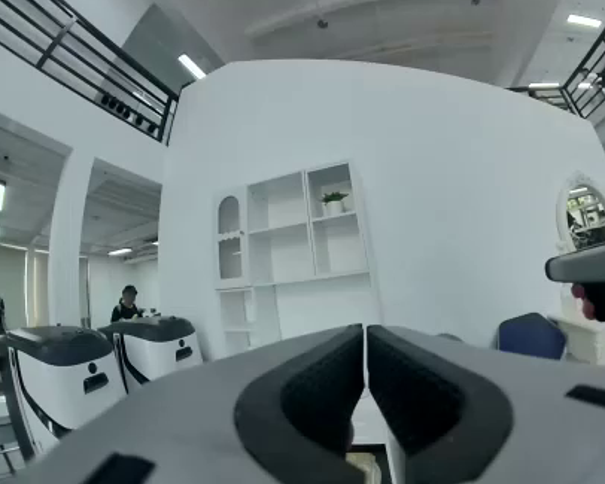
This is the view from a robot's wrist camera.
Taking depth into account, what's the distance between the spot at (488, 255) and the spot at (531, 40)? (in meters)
5.711 m
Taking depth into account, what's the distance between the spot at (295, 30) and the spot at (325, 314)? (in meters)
5.447 m
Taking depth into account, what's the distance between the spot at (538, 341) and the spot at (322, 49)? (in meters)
6.067 m
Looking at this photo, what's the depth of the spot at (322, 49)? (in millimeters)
4073 mm
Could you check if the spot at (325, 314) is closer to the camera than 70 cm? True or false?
false
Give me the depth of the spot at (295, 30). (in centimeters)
368.3 cm
